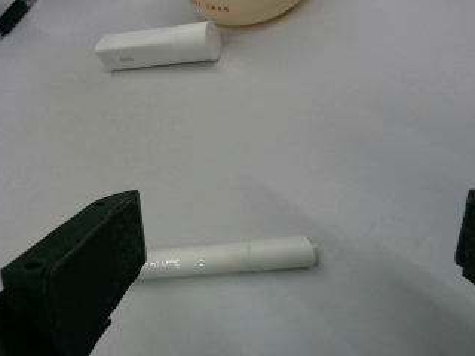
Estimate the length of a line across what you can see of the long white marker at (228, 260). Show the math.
Actual size: about 1.2 cm
Endpoints: (227, 243), (229, 271)
Size in the image = sqrt((229 - 227)^2 + (271 - 243)^2) = 28 px
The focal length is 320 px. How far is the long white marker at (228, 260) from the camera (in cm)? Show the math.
Depth = focal length * actual size / size in the image = 320 * 1.2 / 28 = 13.7 cm
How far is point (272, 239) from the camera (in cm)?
13.6
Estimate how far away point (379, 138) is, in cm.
16.3
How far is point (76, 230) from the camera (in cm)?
6.9
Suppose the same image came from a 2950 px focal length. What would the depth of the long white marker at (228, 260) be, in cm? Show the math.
Depth = focal length * actual size / size in the image = 2950 * 1.2 / 28 = 126.4 cm
